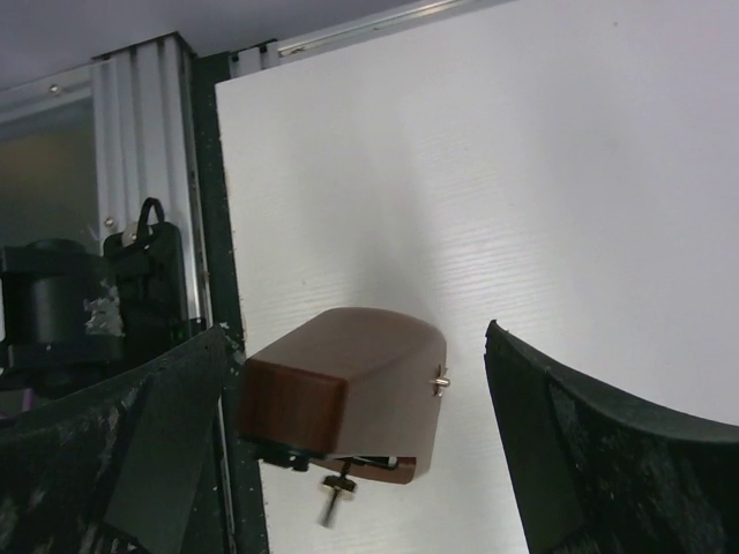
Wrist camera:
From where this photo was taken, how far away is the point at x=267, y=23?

427 millimeters

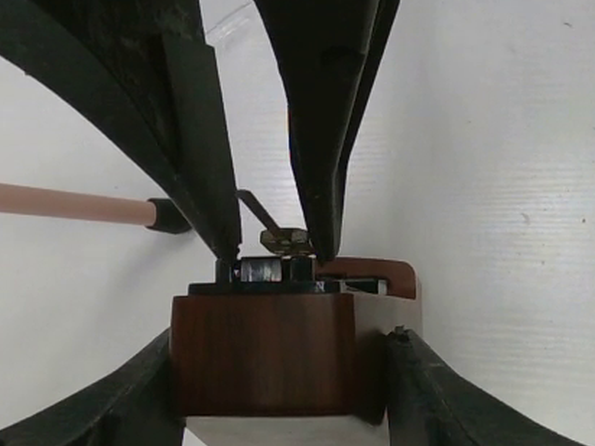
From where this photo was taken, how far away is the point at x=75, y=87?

114 millimeters

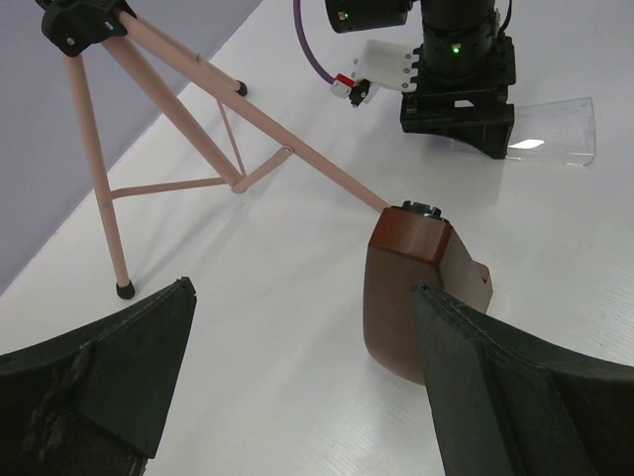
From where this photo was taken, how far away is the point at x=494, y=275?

370 millimeters

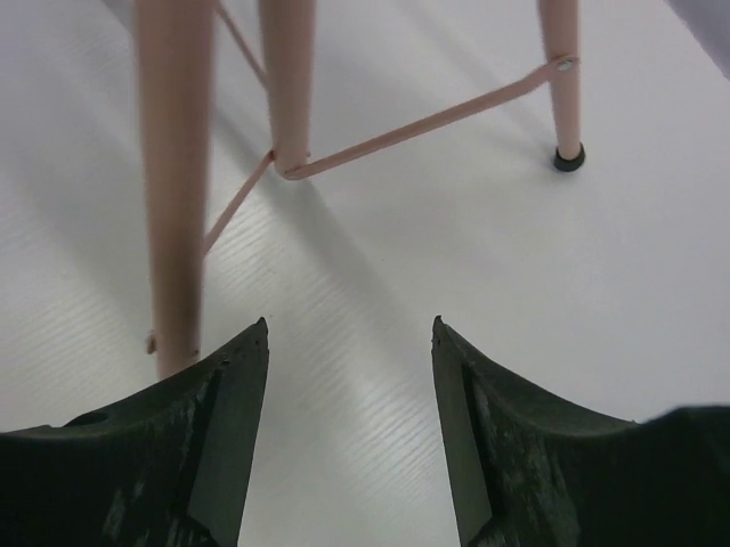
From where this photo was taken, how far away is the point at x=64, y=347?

255 millimeters

